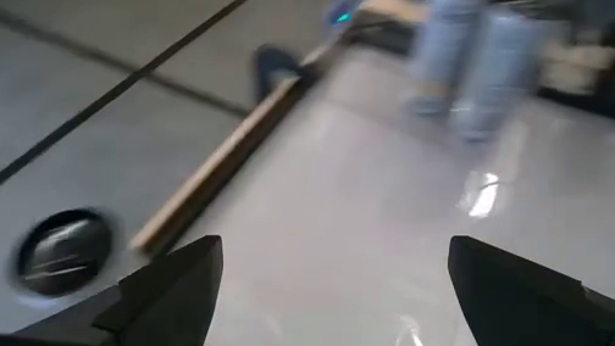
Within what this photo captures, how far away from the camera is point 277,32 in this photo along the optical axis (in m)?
2.243

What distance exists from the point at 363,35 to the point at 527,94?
0.250m

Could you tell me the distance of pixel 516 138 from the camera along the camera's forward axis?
0.487 metres

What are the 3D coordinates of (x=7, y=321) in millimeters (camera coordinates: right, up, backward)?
(-915, -453, -1174)

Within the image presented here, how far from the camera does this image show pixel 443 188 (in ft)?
1.429

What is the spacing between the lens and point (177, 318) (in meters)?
0.076

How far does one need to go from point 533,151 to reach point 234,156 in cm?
35.4

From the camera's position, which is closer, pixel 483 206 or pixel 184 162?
pixel 483 206

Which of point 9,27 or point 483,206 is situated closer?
point 483,206

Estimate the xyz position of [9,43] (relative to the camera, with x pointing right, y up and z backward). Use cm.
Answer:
(-167.2, 72.8, -220.6)

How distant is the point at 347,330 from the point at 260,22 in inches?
88.55

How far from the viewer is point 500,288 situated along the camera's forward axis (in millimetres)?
83

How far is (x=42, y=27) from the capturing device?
232.5cm

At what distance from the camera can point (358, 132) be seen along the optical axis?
1.618ft

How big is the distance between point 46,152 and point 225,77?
85.0 centimetres

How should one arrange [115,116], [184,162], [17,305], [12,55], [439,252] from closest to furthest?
[439,252] → [17,305] → [184,162] → [115,116] → [12,55]

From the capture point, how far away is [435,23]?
427 millimetres

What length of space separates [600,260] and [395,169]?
0.709ft

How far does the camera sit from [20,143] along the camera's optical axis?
5.531 ft

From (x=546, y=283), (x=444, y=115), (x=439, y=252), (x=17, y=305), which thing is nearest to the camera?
(x=546, y=283)

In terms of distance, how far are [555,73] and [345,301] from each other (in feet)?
1.444

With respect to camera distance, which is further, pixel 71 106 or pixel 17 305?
pixel 71 106

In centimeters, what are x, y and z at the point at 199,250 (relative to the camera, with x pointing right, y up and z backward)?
(-2.5, -1.8, -9.2)
